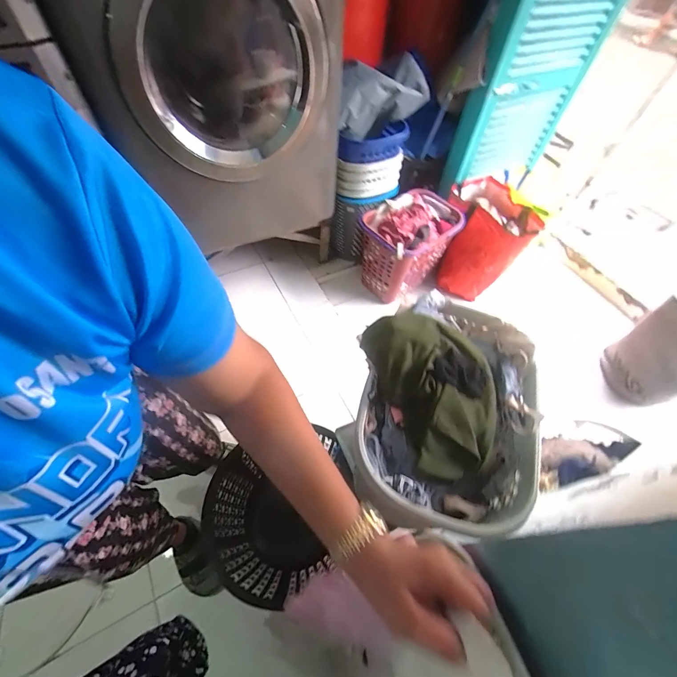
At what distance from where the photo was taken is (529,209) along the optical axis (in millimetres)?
1575

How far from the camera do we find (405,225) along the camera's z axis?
1.388 metres

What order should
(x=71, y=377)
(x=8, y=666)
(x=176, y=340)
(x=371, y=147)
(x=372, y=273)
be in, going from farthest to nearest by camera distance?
(x=372, y=273) → (x=371, y=147) → (x=8, y=666) → (x=176, y=340) → (x=71, y=377)

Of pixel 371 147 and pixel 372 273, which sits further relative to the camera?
pixel 372 273

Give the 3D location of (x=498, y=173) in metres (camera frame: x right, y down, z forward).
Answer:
(0.866, -0.893, 1.767)

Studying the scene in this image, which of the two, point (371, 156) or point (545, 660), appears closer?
point (545, 660)

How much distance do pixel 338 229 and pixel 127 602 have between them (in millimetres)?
1581

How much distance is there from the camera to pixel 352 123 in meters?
1.206

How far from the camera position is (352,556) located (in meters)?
0.297

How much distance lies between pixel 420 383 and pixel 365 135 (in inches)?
45.47

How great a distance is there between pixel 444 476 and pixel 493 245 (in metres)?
1.258

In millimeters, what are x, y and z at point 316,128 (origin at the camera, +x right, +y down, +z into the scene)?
(-82, -802, 1245)

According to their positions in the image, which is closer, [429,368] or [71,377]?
[71,377]

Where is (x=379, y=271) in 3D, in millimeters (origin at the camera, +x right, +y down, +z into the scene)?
(193, -315, 1535)

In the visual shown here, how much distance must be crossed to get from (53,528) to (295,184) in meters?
1.444

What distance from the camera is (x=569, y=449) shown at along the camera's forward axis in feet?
3.311

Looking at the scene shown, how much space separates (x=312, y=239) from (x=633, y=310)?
168.6cm

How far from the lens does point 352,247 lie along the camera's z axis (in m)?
1.667

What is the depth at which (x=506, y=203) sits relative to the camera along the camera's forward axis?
5.268 feet

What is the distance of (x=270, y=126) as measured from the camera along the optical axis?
4.218 feet

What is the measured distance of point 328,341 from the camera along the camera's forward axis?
5.056 ft

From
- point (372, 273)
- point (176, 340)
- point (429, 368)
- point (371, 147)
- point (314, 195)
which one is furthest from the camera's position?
point (372, 273)

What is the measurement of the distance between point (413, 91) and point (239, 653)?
6.256 ft
